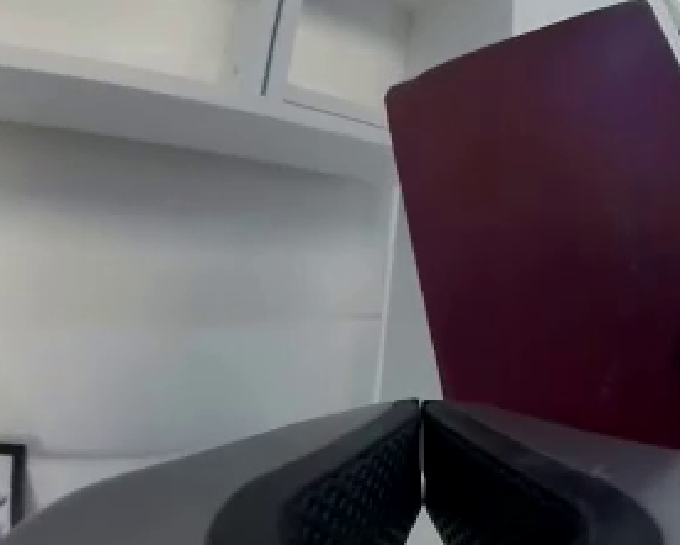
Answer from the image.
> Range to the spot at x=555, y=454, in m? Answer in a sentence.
The depth of the spot at x=555, y=454 is 0.069 m.
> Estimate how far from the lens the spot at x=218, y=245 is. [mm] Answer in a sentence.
The range from the camera to the spot at x=218, y=245 is 526 mm.
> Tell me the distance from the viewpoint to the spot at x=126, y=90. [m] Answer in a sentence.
From where the picture was taken, the spot at x=126, y=90 is about 0.234 m away.
